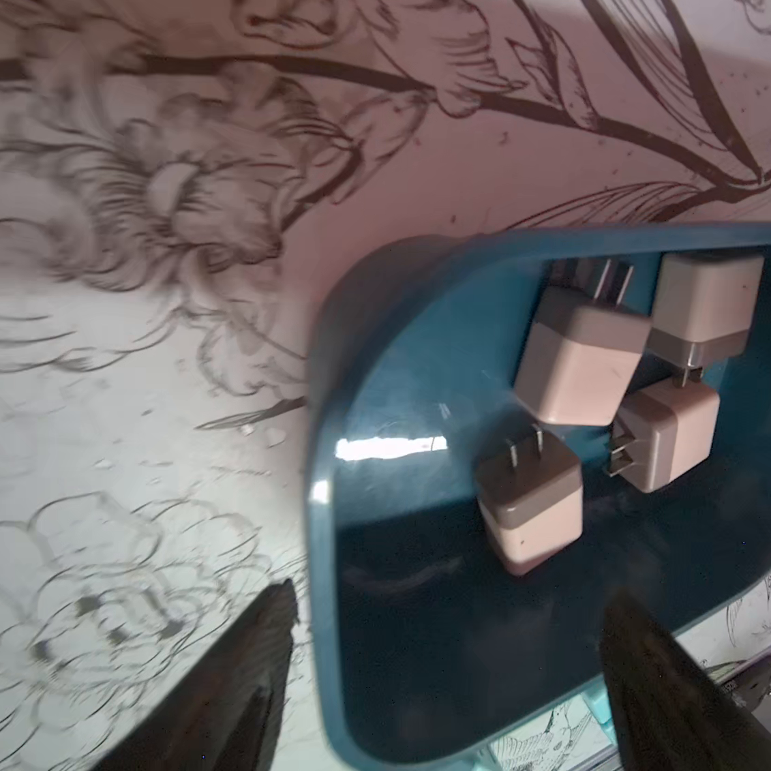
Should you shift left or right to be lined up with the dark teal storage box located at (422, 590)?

In this image, the dark teal storage box located at (422, 590) sits on the gripper's left.

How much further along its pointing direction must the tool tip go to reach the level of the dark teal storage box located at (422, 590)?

For the fingertips to be even with the dark teal storage box located at (422, 590), the arm must advance 2.9 inches.

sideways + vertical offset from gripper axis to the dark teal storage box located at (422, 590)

In the gripper frame, pointing the fingers straight at the dark teal storage box located at (422, 590) calls for a shift of 0.5 inches to the left and 3.5 inches down.

